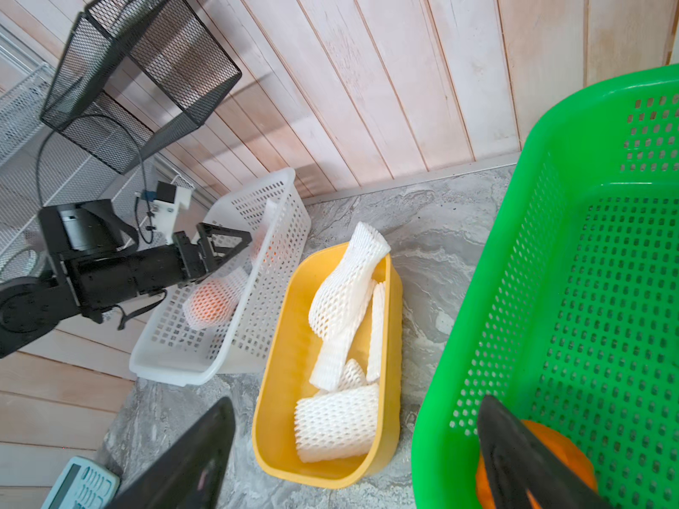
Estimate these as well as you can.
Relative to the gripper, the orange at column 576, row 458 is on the right.
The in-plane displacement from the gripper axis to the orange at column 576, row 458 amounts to 13.4 cm to the right and 9.8 cm down.
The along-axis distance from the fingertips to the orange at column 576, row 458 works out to 4.2 cm.
